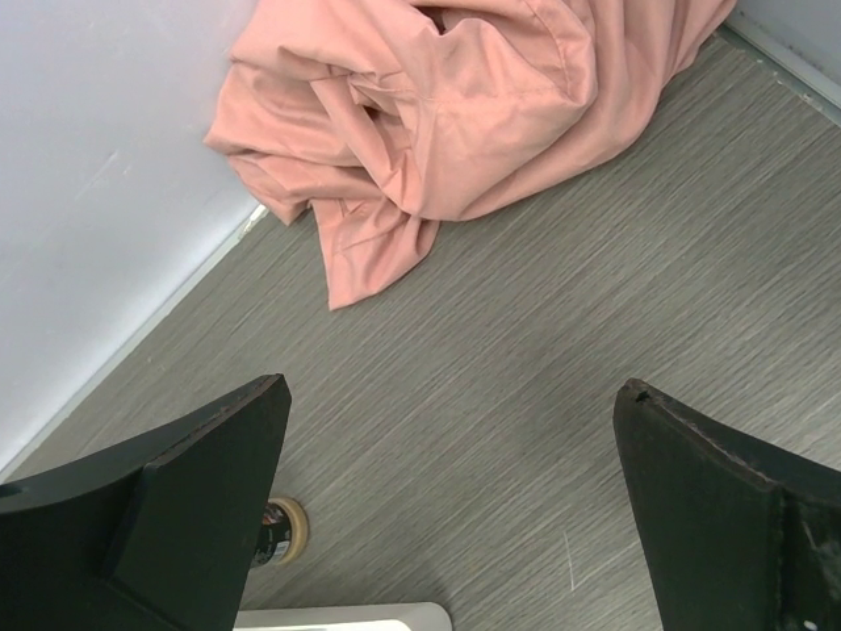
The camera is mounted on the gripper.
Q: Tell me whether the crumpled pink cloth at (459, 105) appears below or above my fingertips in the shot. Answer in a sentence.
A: The crumpled pink cloth at (459, 105) appears above the fingertips in the shot.
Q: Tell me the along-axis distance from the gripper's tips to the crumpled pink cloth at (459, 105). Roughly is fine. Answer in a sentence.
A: Projected onto the approach axis, the distance from the fingertips to the crumpled pink cloth at (459, 105) comes to 17 cm.
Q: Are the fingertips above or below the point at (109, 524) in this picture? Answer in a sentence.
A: In the picture, the fingertips are above the point at (109, 524).
